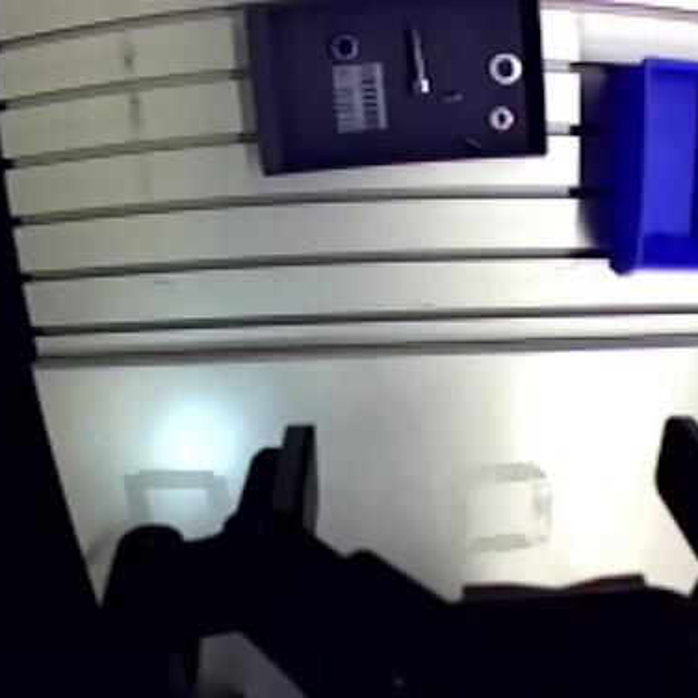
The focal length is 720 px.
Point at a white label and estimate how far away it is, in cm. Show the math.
Location: (359, 88)
Opposite edges: (332, 100), (384, 95)
Span in pixels = √((384 − 332)² + (100 − 95)²) = 52 px
Physical span ≈ 3.8 cm
Distance from the camera = focal length × physical span ÷ span in pixels = 720 × 3.8 ÷ 52 = 52.6 cm
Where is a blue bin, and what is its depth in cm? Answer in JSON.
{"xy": [615, 166], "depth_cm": 51.3}
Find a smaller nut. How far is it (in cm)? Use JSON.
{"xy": [340, 41], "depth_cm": 48.0}
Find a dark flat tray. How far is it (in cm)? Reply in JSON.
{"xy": [296, 136], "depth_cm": 51.4}
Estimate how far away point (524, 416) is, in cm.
60.4
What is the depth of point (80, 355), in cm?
59.1
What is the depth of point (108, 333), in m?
0.585
